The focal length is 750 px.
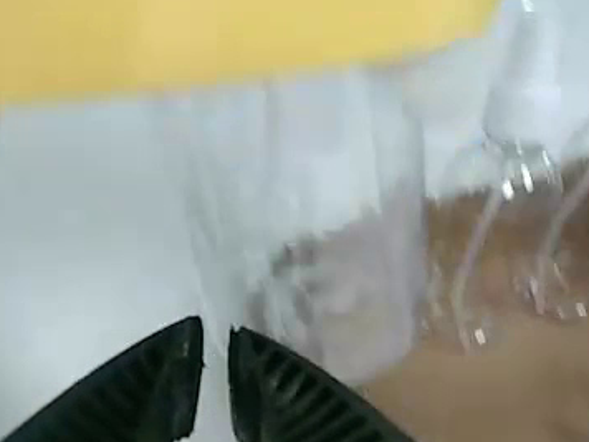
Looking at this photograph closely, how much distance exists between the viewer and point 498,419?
11.71 inches

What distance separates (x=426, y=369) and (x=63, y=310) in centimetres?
16.2

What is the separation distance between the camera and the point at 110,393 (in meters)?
0.11

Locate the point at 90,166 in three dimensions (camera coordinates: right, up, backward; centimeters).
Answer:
(-11.2, 3.0, -40.2)

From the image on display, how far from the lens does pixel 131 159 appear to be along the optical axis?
0.41 meters

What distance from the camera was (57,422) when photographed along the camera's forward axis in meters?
0.10

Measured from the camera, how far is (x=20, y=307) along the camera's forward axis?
13.37 inches

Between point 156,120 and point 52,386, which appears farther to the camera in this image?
point 156,120

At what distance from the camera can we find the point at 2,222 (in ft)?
1.23

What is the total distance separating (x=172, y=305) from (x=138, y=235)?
4.8 centimetres

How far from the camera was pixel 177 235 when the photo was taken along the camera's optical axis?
368mm

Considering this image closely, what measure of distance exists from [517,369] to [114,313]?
17.3 centimetres

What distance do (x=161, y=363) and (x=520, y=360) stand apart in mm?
230

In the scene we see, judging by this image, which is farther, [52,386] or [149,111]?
[149,111]

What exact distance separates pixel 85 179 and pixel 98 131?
1.53 inches

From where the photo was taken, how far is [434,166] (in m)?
0.41

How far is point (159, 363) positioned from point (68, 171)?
0.996ft

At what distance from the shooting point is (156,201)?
0.38 meters

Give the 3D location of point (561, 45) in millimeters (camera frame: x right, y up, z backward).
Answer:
(159, 105, -465)

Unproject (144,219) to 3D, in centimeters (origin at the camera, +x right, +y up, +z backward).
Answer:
(-7.6, 0.1, -37.5)
